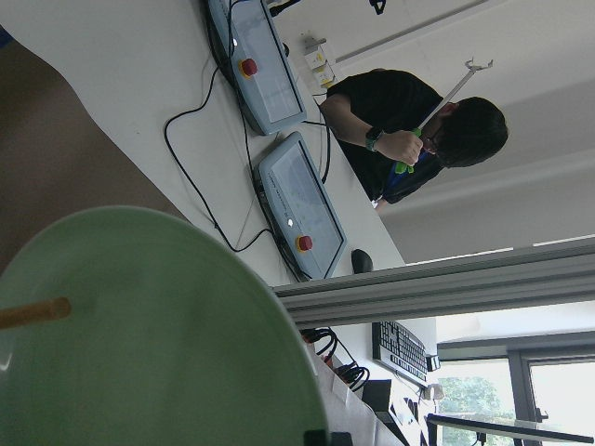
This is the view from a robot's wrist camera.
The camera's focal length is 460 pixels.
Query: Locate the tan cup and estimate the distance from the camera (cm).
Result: Not in this picture
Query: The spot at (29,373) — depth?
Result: 19.5 cm
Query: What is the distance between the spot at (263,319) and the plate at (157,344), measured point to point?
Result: 5.1 cm
